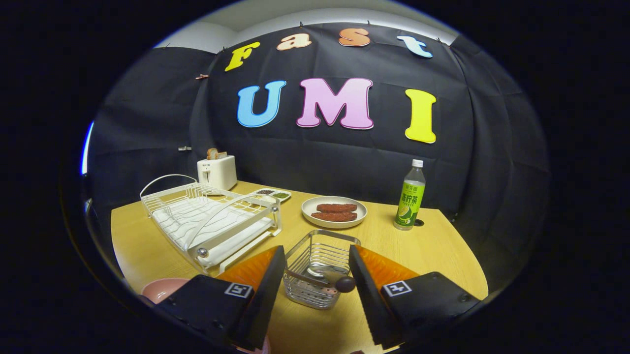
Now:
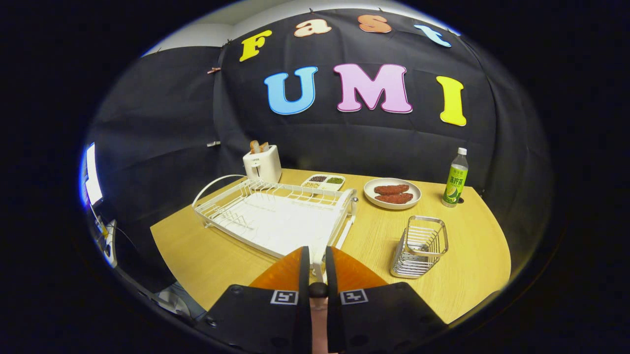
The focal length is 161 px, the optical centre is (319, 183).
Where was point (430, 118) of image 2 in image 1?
[393, 135]
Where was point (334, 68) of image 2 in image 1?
[301, 82]
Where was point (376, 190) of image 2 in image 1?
[318, 207]
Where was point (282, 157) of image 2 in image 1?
[239, 168]
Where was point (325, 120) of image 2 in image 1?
[284, 135]
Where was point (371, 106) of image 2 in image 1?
[330, 121]
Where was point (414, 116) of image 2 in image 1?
[375, 133]
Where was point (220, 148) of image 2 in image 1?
[190, 154]
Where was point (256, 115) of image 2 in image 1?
[225, 126]
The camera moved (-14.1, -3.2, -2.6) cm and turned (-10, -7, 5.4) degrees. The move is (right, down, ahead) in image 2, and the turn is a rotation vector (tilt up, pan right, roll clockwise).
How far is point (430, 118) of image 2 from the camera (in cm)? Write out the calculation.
Same point in image 1: (393, 135)
Lens distortion: too large to triangulate
Depth ≈ 53.8 cm
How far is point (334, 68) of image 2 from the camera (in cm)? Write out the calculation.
Same point in image 1: (301, 82)
Lens distortion: too large to triangulate
Depth ≈ 55.8 cm
